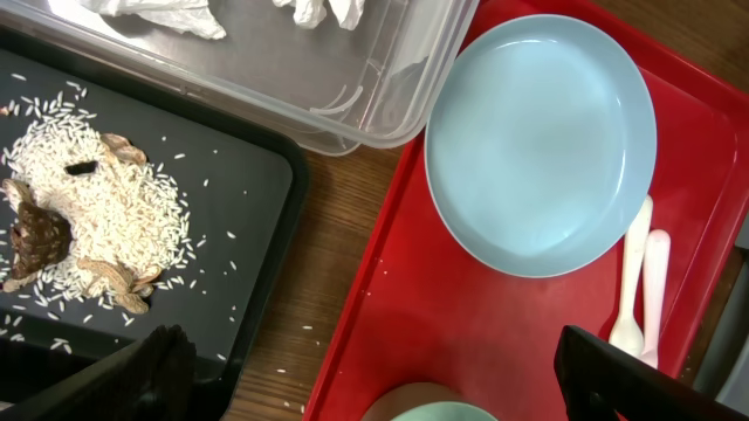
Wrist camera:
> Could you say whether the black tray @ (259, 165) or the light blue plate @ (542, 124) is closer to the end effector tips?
The black tray.
